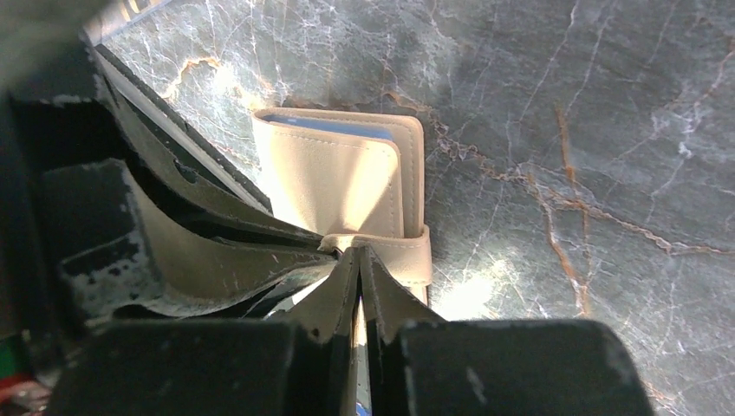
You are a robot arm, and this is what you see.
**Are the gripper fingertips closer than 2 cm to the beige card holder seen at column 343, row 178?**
nope

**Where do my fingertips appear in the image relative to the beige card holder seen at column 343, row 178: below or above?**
below

